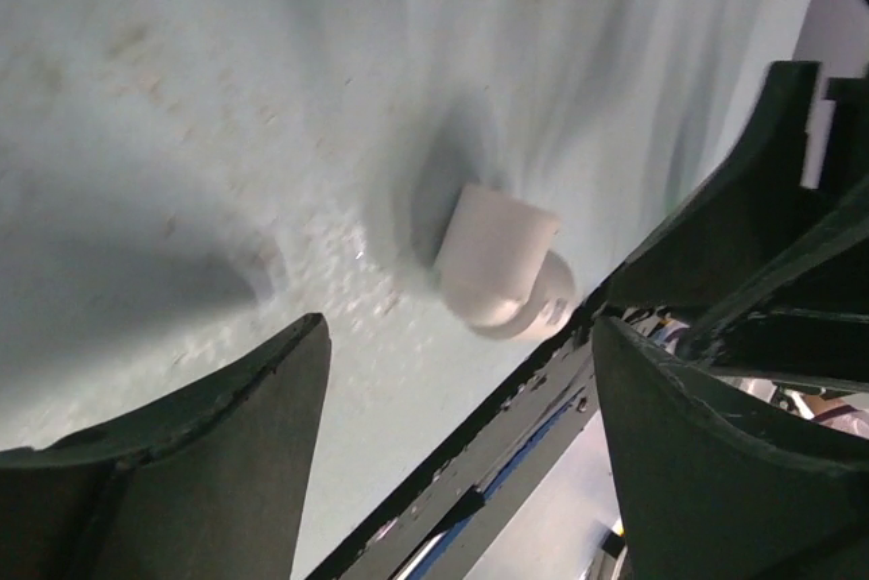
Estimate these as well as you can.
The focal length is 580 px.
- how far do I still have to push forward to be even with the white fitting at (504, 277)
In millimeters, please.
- 30mm.
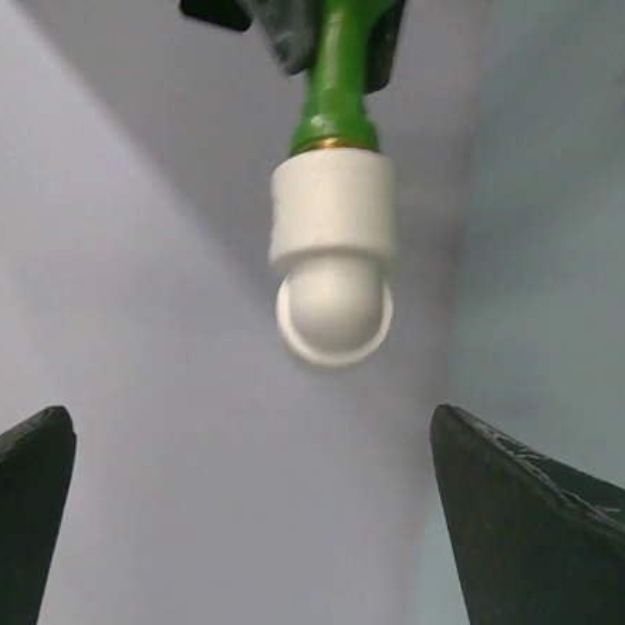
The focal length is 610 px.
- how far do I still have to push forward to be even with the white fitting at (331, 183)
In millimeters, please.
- 58mm.
